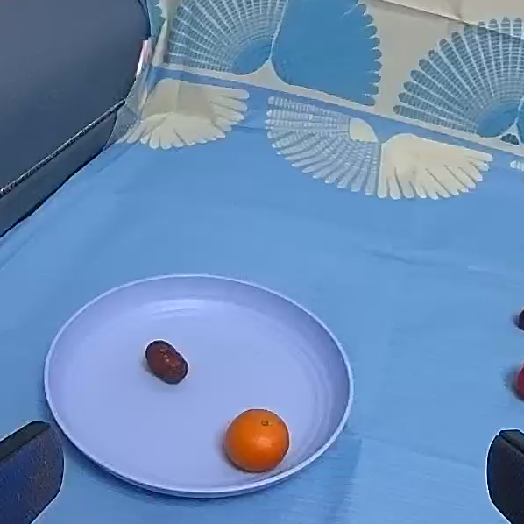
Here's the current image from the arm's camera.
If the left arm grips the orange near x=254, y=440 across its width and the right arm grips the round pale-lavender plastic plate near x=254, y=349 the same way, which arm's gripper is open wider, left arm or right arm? right arm
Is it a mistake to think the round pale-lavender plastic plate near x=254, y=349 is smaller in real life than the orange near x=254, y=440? yes
